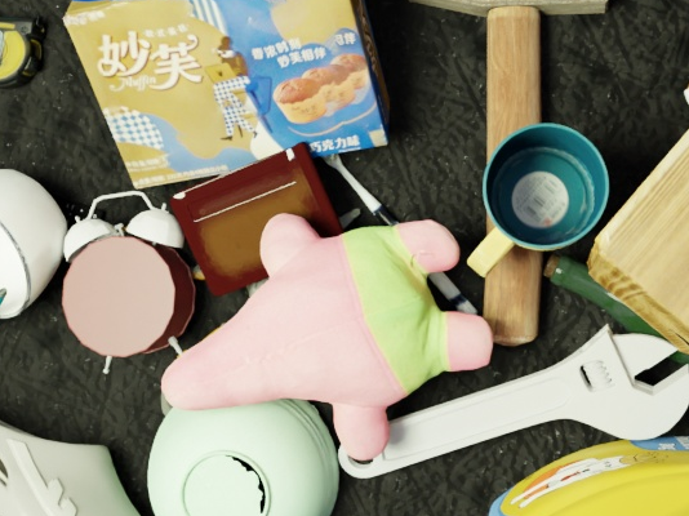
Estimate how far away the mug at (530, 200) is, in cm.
82.6
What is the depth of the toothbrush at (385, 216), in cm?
92.3
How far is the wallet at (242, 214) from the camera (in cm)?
90.1
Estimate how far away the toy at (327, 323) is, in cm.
85.5
